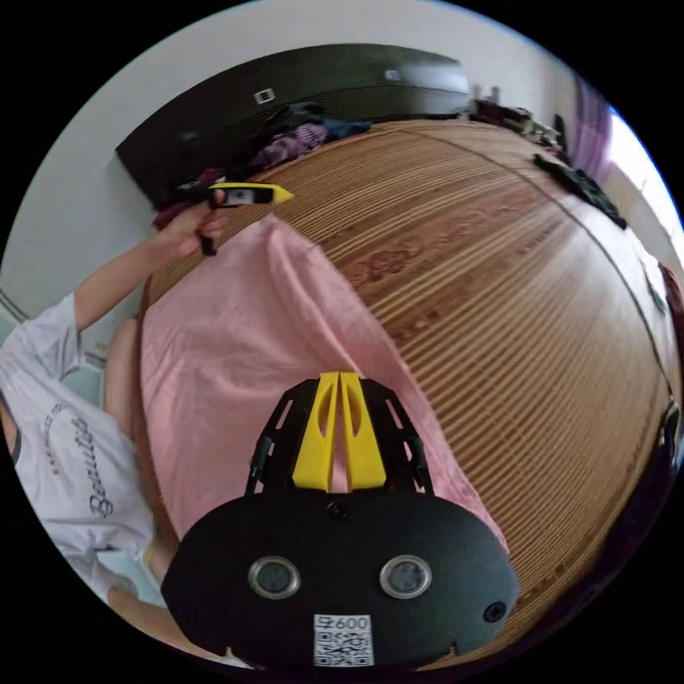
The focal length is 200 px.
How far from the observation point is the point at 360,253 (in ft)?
0.712

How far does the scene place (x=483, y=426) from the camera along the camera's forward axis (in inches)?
5.34

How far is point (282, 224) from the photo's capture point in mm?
258

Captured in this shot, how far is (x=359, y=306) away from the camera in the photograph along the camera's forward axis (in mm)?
194

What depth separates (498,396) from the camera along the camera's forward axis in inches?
5.63

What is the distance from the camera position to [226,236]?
11.38 inches

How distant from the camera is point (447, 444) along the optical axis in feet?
0.452

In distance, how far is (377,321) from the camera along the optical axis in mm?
185

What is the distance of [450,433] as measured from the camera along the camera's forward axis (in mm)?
140
